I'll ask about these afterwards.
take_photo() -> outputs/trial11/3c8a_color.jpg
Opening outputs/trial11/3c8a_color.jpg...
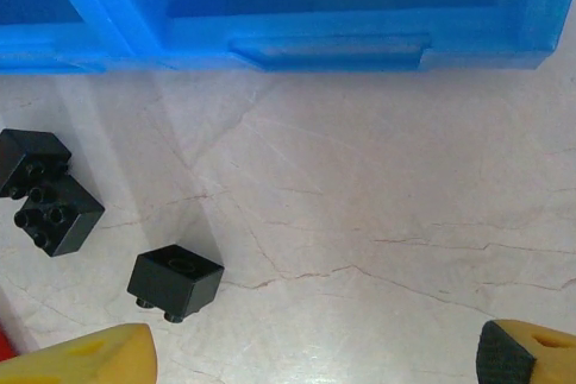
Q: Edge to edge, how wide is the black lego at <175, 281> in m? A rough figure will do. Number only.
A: 0.04
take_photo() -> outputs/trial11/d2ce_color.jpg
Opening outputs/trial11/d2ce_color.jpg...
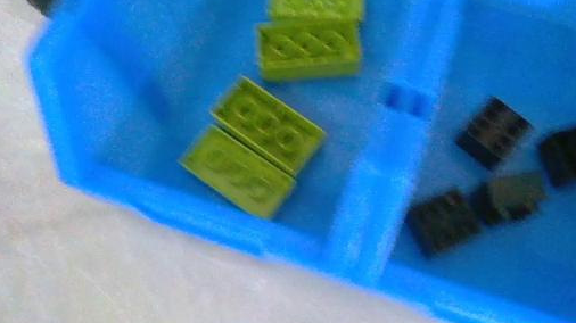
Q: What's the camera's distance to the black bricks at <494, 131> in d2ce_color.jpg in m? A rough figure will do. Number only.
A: 0.27
